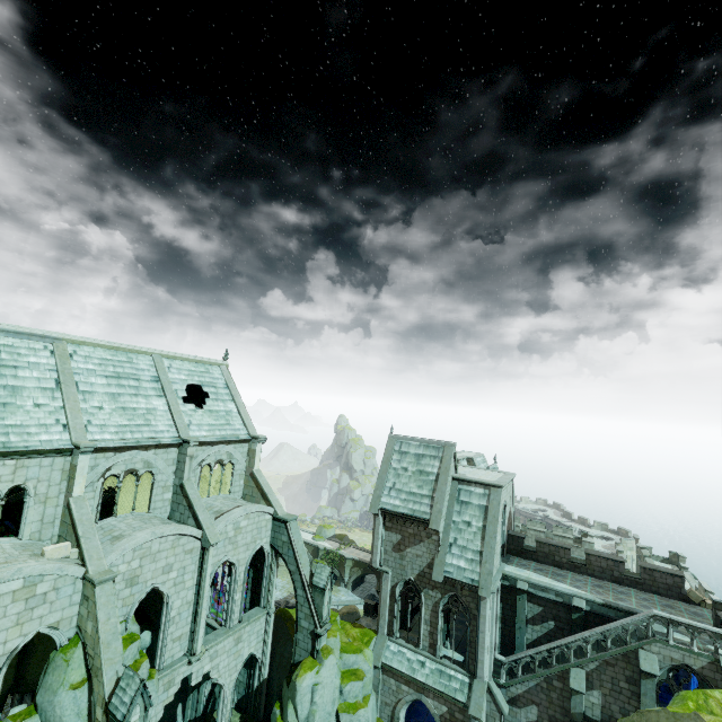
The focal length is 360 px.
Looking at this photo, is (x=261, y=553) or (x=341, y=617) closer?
(x=261, y=553)

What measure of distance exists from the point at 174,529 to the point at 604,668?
25.0 metres

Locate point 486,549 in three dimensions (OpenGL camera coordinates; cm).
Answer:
(831, -1248, -2384)

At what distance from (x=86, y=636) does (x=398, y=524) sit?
18.4 metres

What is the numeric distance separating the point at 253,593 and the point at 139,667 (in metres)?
10.1

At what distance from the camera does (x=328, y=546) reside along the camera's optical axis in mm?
58938

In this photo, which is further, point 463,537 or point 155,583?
point 463,537

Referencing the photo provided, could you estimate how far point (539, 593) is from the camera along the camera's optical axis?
24094 mm

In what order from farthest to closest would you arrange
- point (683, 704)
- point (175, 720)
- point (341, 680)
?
point (175, 720)
point (341, 680)
point (683, 704)

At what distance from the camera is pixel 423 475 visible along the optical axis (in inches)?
1068

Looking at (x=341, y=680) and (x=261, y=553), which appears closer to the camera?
(x=341, y=680)

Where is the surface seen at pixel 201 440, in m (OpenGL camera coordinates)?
(-10.70, -5.33, -24.20)

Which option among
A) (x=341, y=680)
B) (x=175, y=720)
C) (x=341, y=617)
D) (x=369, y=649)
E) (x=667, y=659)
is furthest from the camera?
(x=341, y=617)

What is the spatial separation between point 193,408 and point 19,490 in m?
11.9

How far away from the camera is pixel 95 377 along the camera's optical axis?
71.4 feet

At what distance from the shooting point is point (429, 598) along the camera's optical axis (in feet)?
81.5

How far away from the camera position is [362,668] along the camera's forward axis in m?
23.6

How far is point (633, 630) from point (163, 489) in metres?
28.1

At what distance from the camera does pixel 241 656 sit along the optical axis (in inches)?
915

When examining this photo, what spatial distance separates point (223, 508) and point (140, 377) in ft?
34.0

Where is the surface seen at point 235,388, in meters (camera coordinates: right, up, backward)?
(-10.62, -2.33, -30.47)

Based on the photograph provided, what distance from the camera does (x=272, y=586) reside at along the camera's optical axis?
82.6ft

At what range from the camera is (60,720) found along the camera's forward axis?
14086 mm
